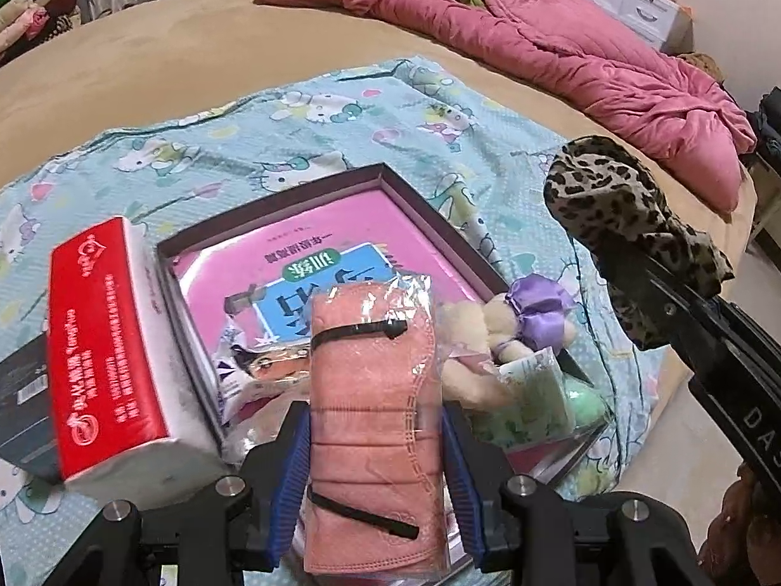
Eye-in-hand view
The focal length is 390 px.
How wide does the hand have to open to take the pink mask pack at <373, 507>?
Options: 3.8 centimetres | 2.3 centimetres

3.8 centimetres

What's the depth to the pink mask pack at <373, 507>?
Options: 3.2 centimetres | 10.1 centimetres | 5.7 centimetres

10.1 centimetres

